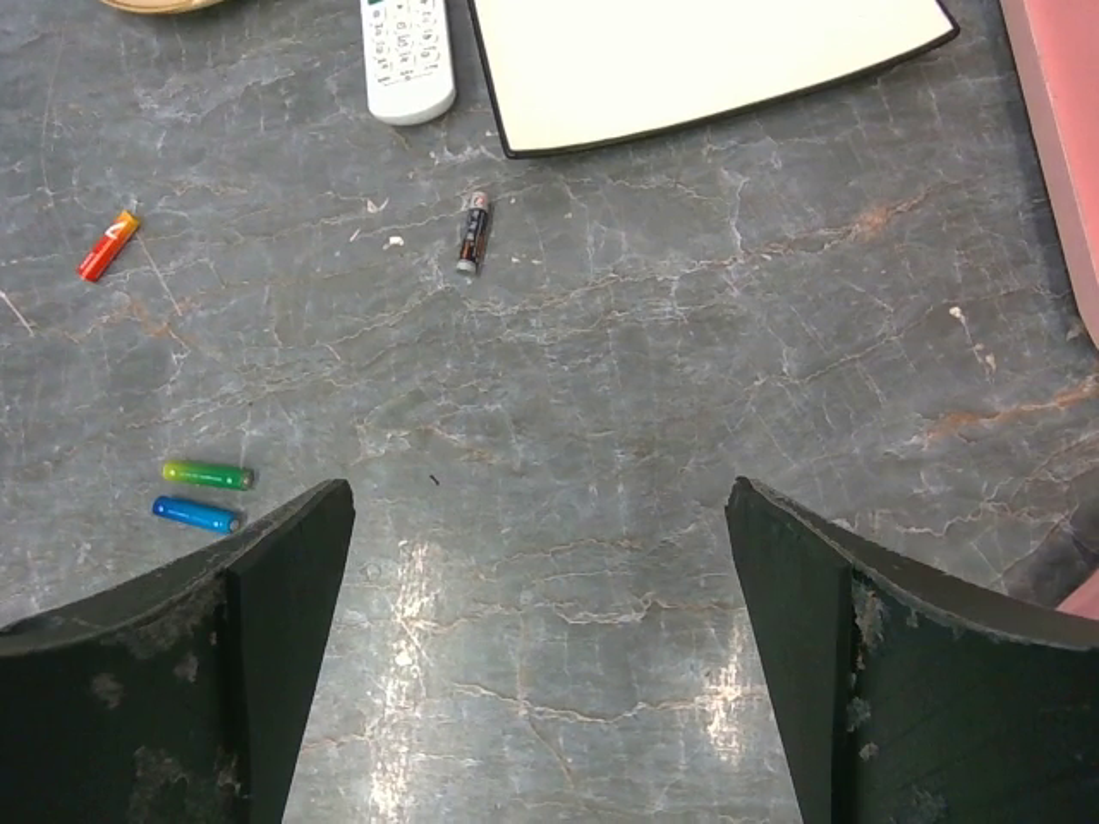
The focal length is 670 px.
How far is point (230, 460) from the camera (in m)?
0.329
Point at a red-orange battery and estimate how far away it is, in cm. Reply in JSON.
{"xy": [124, 227], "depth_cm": 36.2}
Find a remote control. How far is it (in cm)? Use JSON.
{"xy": [406, 35], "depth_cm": 34.6}
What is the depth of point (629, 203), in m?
0.330
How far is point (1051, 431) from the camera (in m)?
0.278
